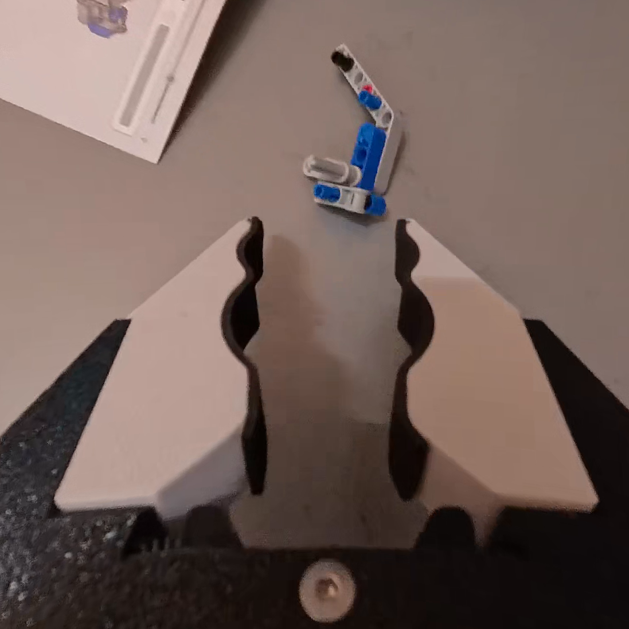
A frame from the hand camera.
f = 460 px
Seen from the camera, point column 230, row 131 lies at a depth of 17.8 centimetres.
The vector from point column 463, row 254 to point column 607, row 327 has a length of 6.2 centimetres.
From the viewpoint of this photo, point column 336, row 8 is 19.2 centimetres away.
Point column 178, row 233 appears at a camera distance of 16.9 centimetres.
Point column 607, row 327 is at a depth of 17.6 centimetres.
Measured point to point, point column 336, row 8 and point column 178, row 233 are 12.3 centimetres apart.
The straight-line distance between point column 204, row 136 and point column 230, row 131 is 1.0 centimetres.
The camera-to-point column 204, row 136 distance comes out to 17.6 centimetres.
